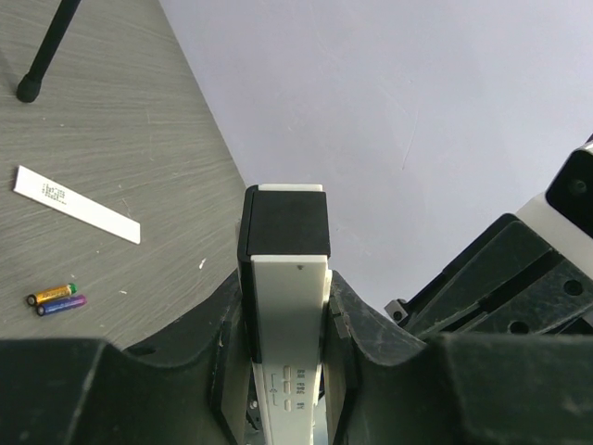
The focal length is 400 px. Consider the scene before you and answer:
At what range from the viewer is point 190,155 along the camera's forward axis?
2.246 feet

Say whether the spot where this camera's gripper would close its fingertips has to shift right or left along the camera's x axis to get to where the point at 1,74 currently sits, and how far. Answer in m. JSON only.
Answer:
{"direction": "left", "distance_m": 0.290}

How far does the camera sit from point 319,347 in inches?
4.67

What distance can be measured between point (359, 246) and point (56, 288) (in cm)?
61.0

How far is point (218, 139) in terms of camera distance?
812 mm

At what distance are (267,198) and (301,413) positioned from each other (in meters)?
0.09

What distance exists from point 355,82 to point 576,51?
38.8cm

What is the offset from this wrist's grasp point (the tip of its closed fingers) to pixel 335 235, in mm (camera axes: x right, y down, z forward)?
(88, 10, 706)

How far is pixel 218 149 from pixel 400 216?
0.40 meters

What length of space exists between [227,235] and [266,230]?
1.981 ft

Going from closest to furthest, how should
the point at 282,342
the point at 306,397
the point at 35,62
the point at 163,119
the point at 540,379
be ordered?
the point at 540,379
the point at 282,342
the point at 306,397
the point at 35,62
the point at 163,119

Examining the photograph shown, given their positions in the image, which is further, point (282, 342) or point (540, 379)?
point (282, 342)

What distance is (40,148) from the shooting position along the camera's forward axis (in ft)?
1.32

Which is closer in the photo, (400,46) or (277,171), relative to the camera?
(400,46)

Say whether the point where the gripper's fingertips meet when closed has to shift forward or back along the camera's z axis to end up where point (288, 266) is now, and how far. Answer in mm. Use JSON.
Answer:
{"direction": "back", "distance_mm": 53}

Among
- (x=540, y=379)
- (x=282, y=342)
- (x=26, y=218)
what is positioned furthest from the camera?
(x=26, y=218)

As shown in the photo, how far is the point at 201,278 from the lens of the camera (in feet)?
1.89

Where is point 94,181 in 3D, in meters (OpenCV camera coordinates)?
(-0.231, -0.047, 0.453)

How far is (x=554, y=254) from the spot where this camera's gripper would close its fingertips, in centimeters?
14.2

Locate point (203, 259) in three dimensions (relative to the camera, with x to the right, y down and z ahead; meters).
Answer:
(-0.139, 0.055, 0.596)

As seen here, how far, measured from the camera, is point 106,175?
0.47m

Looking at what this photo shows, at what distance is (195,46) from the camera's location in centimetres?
82.8

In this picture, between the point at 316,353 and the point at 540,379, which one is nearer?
the point at 540,379

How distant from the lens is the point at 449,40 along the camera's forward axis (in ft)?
2.42

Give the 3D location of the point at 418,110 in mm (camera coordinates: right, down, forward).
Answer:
(235, -216, 776)

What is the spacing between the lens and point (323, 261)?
9.5 cm

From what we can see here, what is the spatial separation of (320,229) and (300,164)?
746 mm
